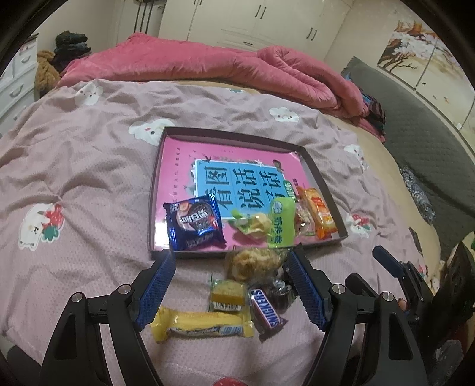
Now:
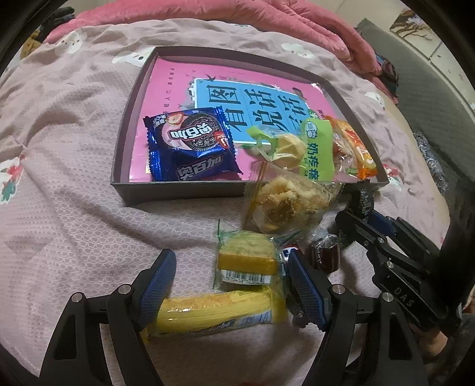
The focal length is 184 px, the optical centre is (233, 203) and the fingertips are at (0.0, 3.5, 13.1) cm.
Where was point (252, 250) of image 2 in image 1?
[231, 291]
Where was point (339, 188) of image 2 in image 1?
[287, 253]
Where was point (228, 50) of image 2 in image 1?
[221, 131]
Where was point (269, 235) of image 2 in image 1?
[240, 283]
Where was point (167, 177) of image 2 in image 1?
[180, 246]
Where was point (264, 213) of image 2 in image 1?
[237, 270]
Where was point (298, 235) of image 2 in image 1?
[259, 283]
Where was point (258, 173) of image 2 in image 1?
[234, 247]
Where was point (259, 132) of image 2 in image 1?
[239, 214]
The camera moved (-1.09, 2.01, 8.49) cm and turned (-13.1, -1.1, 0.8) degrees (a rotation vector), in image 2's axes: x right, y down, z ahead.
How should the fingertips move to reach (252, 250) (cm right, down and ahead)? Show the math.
Match in image 1: (231, 291)
Lens distortion: too large to triangulate
Depth ≈ 10.6 cm
Right of the camera = (x − centre x) × depth / focal length = (252 − 233) × 10.6 / 184 = 1.1 cm
Down from the camera = (y − centre y) × depth / focal length = (250 − 203) × 10.6 / 184 = 2.7 cm
Offset = (right, down, depth) − fingertips = (1.1, 2.7, 10.6) − (0.0, 3.5, 13.1) = (1.1, -0.8, -2.5) cm
Would the fingertips close on that exact spot? maybe
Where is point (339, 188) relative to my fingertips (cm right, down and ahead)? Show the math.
Match in image 1: (287, 253)
Lens distortion: too large to triangulate
Depth ≈ 11.8 cm
Right of the camera ≈ 7.7 cm
Down from the camera ≈ -1.1 cm
Offset = (right, down, depth) − fingertips = (7.7, -1.1, 11.8) − (0.0, 3.5, 13.1) = (7.7, -4.6, -1.3) cm
Would the fingertips close on that exact spot? no
